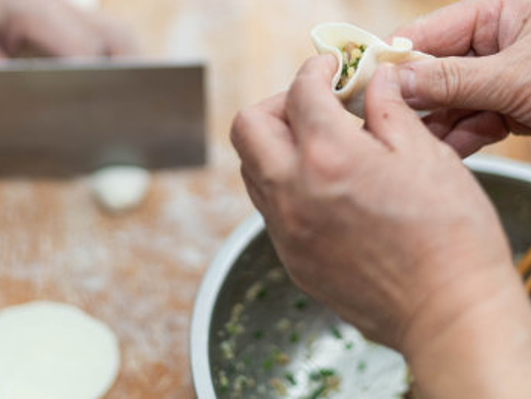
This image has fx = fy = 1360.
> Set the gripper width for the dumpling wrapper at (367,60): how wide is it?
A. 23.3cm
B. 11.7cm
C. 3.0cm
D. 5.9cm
D.
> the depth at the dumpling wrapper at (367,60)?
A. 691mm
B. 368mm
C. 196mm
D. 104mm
A.
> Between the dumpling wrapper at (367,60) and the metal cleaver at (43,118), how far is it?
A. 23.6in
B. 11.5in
B.
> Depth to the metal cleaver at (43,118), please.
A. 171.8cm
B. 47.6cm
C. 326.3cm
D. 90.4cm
D.
